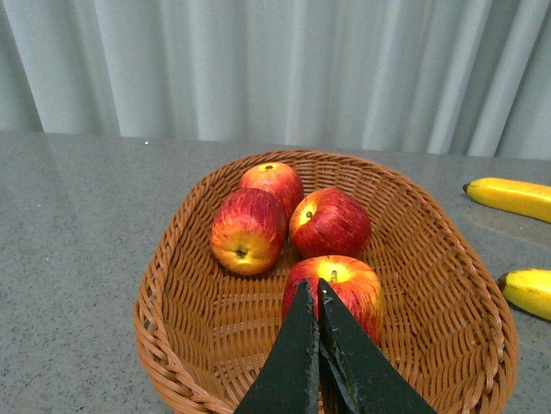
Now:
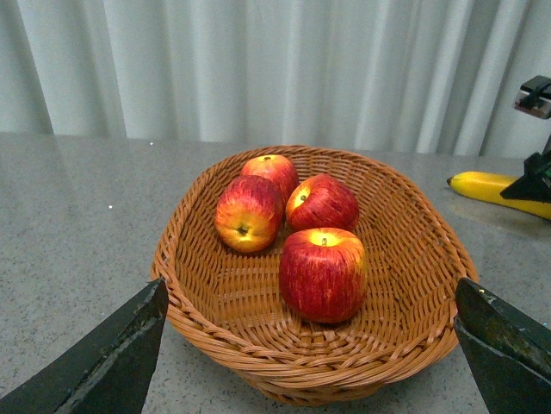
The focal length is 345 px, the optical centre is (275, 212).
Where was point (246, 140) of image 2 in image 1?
[247, 138]
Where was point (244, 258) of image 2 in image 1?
[243, 281]
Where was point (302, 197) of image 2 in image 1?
[308, 214]
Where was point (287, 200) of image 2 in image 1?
[290, 215]
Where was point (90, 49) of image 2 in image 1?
[81, 42]
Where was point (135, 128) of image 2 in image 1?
[129, 126]
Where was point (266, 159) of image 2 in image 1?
[267, 168]
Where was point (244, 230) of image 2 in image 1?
[243, 252]
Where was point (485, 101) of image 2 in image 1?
[503, 99]
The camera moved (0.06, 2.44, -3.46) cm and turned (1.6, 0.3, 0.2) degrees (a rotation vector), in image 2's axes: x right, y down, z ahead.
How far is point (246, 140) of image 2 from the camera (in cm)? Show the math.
Same point in image 1: (247, 138)
Lens distortion: small
Without the rotation = (247, 138) rotated by (-1.6, -0.3, -0.2) degrees = (245, 148)
Parallax in y = 148 - 140 = 8 px, too small to triangulate
Estimated depth ≈ 70.5 cm
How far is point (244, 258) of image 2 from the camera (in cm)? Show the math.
Same point in image 1: (243, 281)
Lens distortion: small
Without the rotation = (243, 281) rotated by (-1.6, -0.3, -0.2) degrees = (241, 291)
Parallax in y = 291 - 258 = 33 px
Pixels from centre = 291 - 212 = 79 px
Depth = (focal length · move down - pixels from centre · move ahead) / parallax = (345 · 2.44 - 79 · (-3.46)) / 33 = (841.8 - (-273.34)) / 33 = 1115.14 / 33 = 33.8 cm
